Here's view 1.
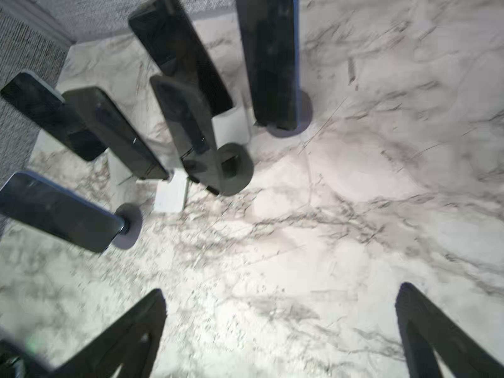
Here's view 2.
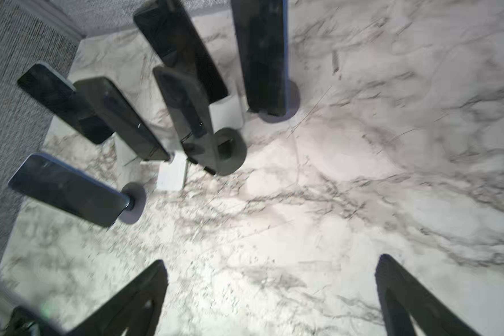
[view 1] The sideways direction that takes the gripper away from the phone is right.
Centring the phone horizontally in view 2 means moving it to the right.
